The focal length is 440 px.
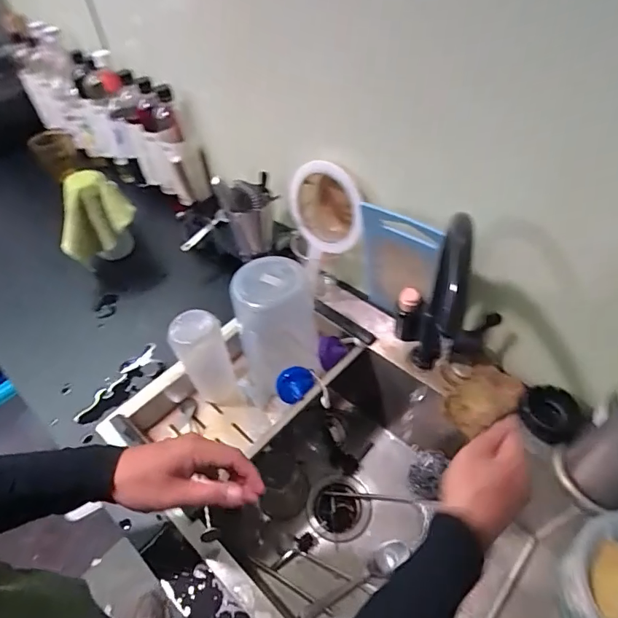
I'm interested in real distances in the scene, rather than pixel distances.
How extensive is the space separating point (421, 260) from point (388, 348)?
0.172m

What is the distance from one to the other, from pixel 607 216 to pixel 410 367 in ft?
1.092

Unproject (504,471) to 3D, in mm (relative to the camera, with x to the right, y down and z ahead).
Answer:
(184, 153, 410)

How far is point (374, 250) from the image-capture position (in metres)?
0.665

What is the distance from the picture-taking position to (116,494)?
1.333 ft

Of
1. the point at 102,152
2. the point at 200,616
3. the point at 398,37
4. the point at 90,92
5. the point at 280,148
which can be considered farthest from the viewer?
the point at 102,152

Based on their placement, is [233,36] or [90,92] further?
[90,92]

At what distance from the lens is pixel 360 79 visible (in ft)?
1.253

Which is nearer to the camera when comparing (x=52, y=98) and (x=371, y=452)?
(x=371, y=452)

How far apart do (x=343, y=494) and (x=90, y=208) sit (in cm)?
68.4

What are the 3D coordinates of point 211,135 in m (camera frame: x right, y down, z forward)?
(-0.179, -0.320, 0.804)

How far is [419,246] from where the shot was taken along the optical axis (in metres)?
0.582

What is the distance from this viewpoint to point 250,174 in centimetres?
81.1

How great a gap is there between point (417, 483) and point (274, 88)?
2.117 feet

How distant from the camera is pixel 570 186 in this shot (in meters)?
0.481

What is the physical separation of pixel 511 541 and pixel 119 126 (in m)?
1.080

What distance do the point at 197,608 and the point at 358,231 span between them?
51.6 cm

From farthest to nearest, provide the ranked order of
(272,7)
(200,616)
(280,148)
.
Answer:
(280,148) → (200,616) → (272,7)

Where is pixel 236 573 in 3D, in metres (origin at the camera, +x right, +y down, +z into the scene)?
(-0.086, 0.312, 0.515)

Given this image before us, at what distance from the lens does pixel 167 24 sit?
0.711 metres

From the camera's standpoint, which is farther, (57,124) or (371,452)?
(57,124)

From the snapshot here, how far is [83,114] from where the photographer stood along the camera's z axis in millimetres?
1044

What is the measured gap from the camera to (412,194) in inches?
23.44
